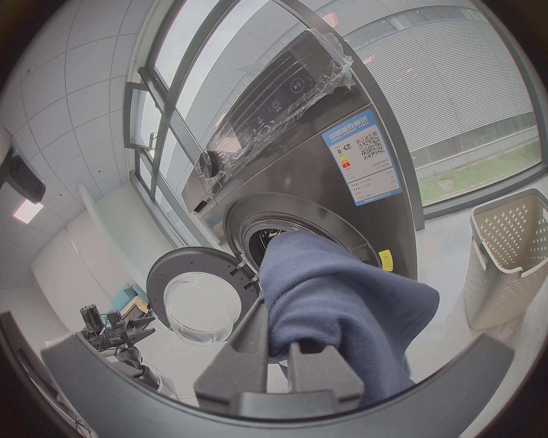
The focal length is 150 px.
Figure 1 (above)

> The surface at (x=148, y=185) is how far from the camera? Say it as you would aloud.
two hundred eighty-nine centimetres
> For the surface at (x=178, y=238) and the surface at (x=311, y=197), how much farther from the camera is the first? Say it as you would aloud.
three hundred twenty centimetres
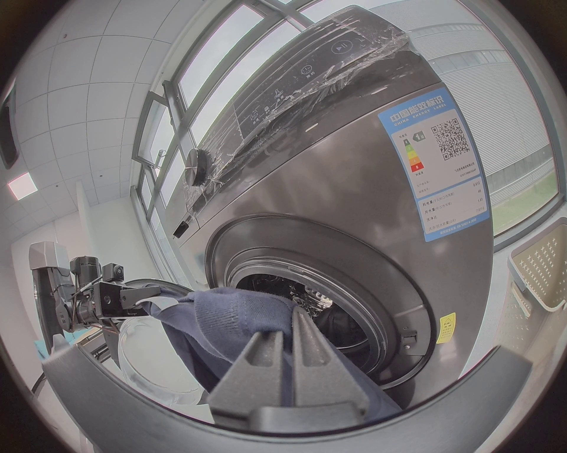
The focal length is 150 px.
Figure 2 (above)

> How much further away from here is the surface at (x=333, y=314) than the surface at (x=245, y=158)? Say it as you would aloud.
twenty-one centimetres
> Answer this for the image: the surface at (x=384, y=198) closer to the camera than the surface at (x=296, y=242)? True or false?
true
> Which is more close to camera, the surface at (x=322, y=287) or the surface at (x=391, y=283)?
the surface at (x=391, y=283)
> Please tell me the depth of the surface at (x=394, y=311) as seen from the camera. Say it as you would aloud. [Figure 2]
fourteen centimetres
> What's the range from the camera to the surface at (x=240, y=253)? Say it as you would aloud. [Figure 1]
fifty-two centimetres
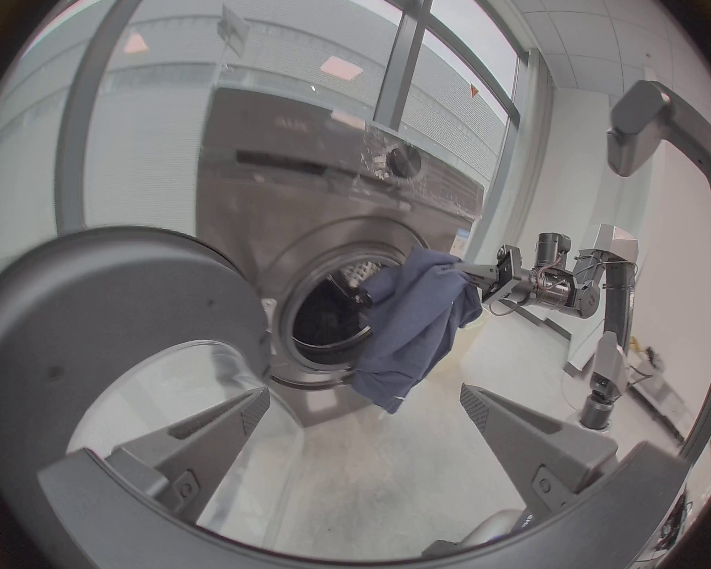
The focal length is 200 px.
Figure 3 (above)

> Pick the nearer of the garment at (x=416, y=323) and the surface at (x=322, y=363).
the garment at (x=416, y=323)
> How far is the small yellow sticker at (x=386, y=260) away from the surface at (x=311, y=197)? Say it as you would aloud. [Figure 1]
seventeen centimetres
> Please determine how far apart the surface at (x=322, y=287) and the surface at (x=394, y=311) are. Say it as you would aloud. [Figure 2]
nine centimetres
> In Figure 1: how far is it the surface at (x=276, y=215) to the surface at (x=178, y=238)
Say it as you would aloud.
four hundred three centimetres
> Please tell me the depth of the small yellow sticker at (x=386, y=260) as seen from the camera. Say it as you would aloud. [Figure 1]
twenty-one centimetres
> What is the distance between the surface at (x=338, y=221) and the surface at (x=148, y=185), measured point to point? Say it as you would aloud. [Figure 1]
four hundred twenty-one centimetres
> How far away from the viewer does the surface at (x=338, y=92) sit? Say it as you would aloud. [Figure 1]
thirteen centimetres
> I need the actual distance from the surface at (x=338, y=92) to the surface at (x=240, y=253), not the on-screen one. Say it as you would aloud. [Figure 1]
fifty-one centimetres
